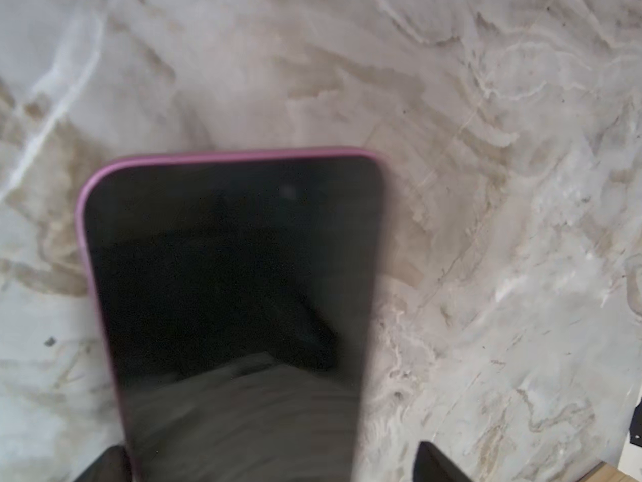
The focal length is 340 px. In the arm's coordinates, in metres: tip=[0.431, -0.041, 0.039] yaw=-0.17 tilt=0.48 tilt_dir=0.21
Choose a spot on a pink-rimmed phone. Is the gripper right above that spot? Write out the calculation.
Pink-rimmed phone: pixel (235, 322)
Spot straight below the gripper: (247, 416)
Gap right in the picture: about -0.004 m
Gap up in the picture: about 0.033 m
Picture right, in the arm's axes = (cos(yaw), sin(yaw)) = (cos(-0.17), sin(-0.17)) = (0.986, -0.169)
Picture up, in the arm's axes = (-sin(yaw), cos(yaw)) = (0.169, 0.986)
Move = gap right * picture right + gap up * picture up = -0.004 * (0.986, -0.169) + 0.033 * (0.169, 0.986) = (0.002, 0.033) m
New position = tip + move = (0.431, -0.041) + (0.002, 0.033) = (0.433, -0.008) m
Length of the move = sqrt(0.002^2 + 0.033^2) = 0.033 m
Lined up (within 0.02 m)? 0.033 >= 0.02, so no
